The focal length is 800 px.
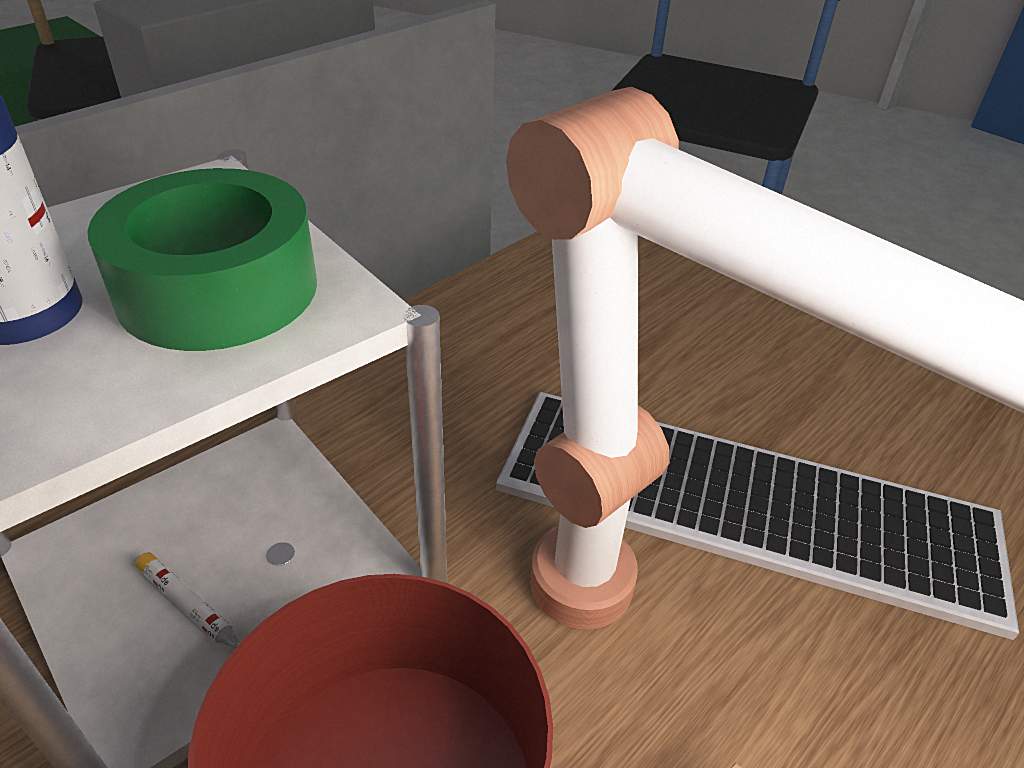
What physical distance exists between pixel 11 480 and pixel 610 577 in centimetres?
41.3

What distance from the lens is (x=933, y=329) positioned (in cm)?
38.2

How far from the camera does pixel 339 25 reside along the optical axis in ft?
5.10

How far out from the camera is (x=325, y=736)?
551mm

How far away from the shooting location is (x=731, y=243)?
15.77 inches

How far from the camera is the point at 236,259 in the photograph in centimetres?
40.4

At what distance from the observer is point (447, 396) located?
2.680 feet

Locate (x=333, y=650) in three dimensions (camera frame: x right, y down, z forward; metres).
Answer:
(-0.124, 0.185, 0.554)

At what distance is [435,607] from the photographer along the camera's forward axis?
53.4 centimetres

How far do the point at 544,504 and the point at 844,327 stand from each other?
36.6 centimetres

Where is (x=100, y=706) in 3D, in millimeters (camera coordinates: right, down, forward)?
(-283, 222, 548)

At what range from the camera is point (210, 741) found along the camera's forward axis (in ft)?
1.51

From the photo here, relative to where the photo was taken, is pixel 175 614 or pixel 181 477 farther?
pixel 181 477

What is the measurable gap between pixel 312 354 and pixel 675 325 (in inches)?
22.76

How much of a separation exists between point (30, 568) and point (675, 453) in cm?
55.1

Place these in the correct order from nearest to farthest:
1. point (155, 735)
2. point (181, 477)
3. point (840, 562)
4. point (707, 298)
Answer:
point (155, 735) → point (840, 562) → point (181, 477) → point (707, 298)

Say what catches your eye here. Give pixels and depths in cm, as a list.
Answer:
- keyboard [809,523]: 68.9 cm
- coin [280,554]: 64.4 cm

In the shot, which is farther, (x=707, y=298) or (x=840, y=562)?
(x=707, y=298)
